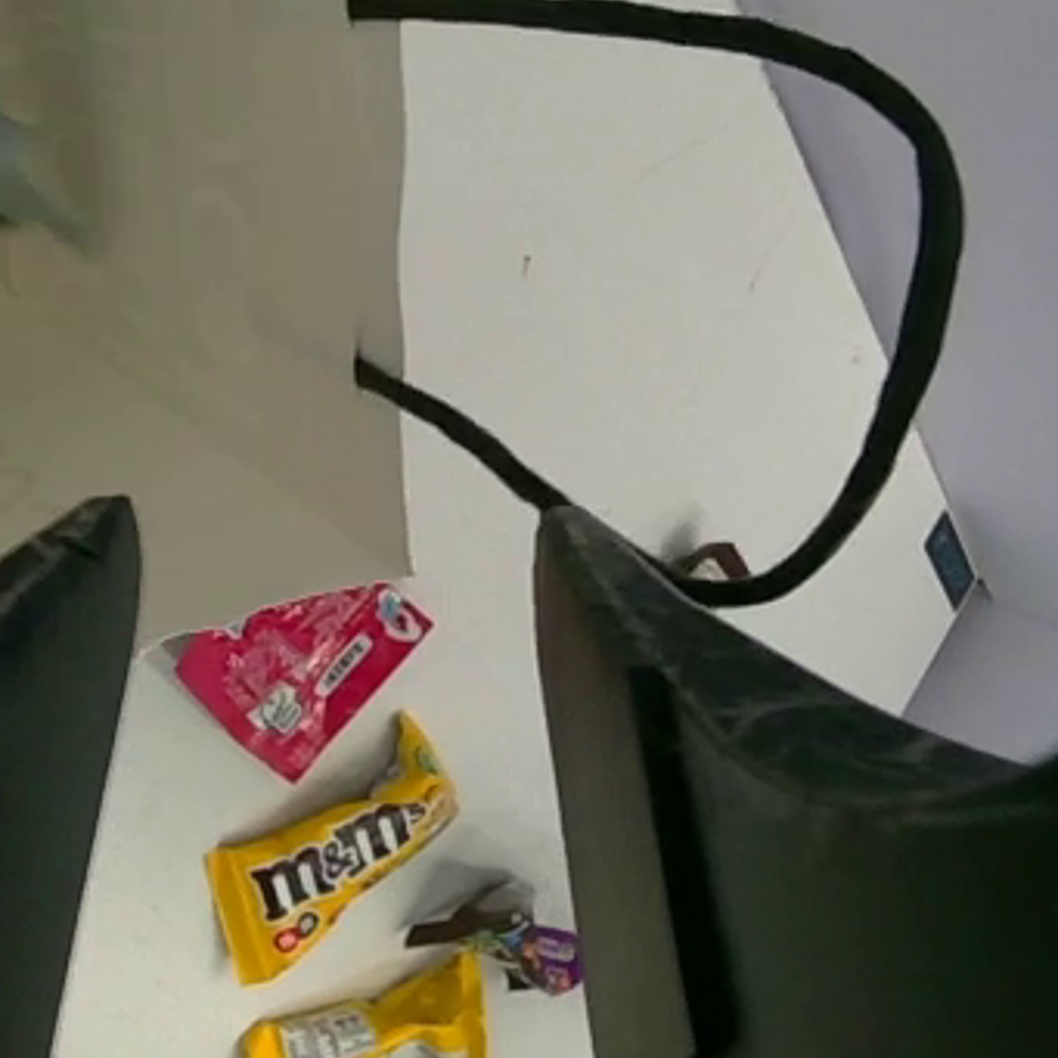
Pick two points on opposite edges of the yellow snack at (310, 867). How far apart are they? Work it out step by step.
Physical span ≈ 11.0 cm
Opposite edges: (225, 929), (438, 774)
Span in the image = √((438 − 225)² + (929 − 774)²) = 263 px
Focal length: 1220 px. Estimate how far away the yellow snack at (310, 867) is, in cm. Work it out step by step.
Distance from the camera = focal length × physical span ÷ span in the image = 1220 × 11.0 ÷ 263 = 51.0 cm
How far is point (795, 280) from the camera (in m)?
0.67
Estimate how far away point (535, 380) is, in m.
0.55
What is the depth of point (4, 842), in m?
0.10
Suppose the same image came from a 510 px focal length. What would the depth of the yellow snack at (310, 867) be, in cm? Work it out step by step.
Distance from the camera = focal length × physical span ÷ span in the image = 510 × 11.0 ÷ 263 = 21.3 cm
